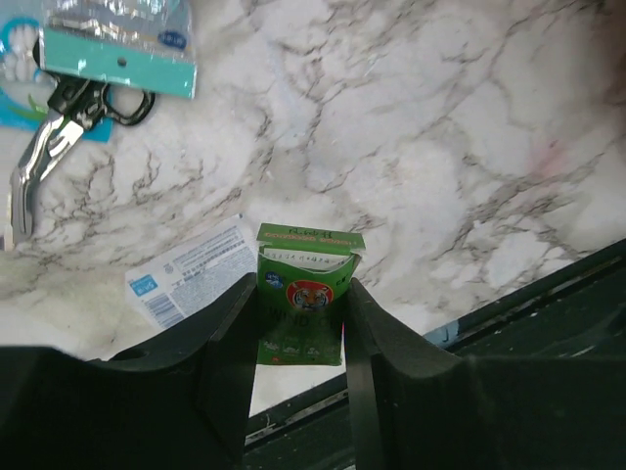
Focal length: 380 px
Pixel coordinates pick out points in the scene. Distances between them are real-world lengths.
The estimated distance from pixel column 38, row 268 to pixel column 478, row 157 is 0.318 m.
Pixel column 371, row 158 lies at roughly 0.270 m from the camera.
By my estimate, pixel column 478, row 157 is 0.284 m from the camera.
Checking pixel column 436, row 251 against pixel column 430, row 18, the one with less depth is pixel column 430, row 18.
